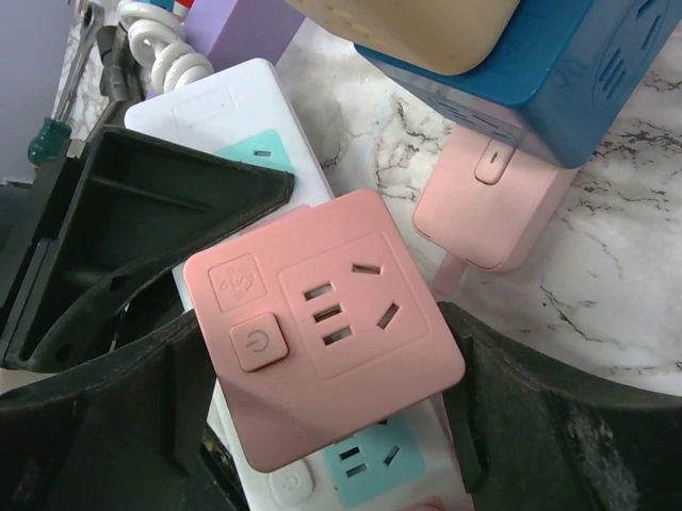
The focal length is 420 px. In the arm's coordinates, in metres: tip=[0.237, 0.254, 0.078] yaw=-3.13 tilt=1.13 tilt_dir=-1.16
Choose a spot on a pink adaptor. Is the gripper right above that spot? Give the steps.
Pink adaptor: pixel (327, 335)
Where the gripper would land: (416, 310)
Gap right in the picture ≈ 0.027 m (as if seen from straight overhead; perspective puts the point's pixel left of the landing spot)
Gap up in the picture ≈ -0.005 m
Picture right, in the arm's axes = (cos(yaw), sin(yaw)) = (cos(-3.13), sin(-3.13)) = (-1.000, -0.012)
Picture up, in the arm's axes = (-sin(yaw), cos(yaw)) = (0.012, -1.000)
Move = gap right × picture right + gap up × picture up = 0.027 × (-1.000, -0.012) + (-0.005) × (0.012, -1.000) = (-0.027, 0.005) m
Target = tip + move = (0.237, 0.254) + (-0.027, 0.005) = (0.210, 0.259) m
Distance to move = √((-0.027)² + 0.005²) = 0.027 m
Lined up (within 0.02 m)? 0.027 ≥ 0.02, so no
